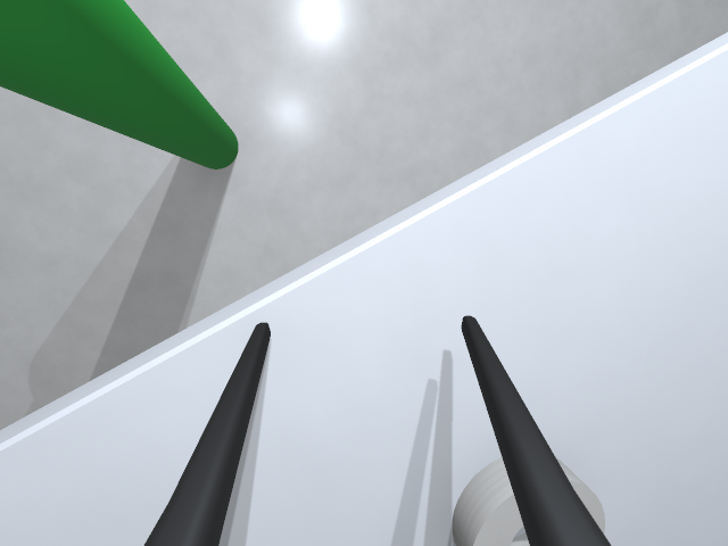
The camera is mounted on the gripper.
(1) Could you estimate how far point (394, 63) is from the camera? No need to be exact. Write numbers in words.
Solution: Seventy-three centimetres.
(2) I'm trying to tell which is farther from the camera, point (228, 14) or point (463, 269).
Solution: Point (228, 14).
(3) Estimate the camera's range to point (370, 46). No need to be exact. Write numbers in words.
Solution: Seventy-one centimetres.
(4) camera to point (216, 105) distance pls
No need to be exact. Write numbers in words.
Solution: Sixty-eight centimetres.
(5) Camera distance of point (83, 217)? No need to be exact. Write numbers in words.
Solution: Sixty-seven centimetres.
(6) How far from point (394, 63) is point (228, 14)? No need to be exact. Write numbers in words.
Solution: Thirty-two centimetres.
